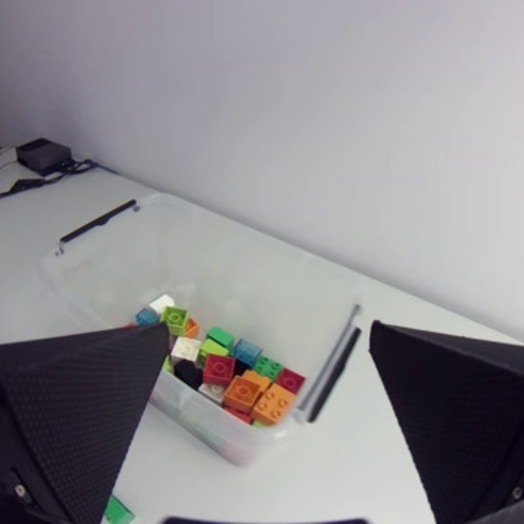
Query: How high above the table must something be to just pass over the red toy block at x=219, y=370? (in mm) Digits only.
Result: 48
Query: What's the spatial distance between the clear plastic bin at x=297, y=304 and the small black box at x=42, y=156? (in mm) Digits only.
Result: 896
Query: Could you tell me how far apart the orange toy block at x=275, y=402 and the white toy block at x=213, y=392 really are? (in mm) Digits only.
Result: 77
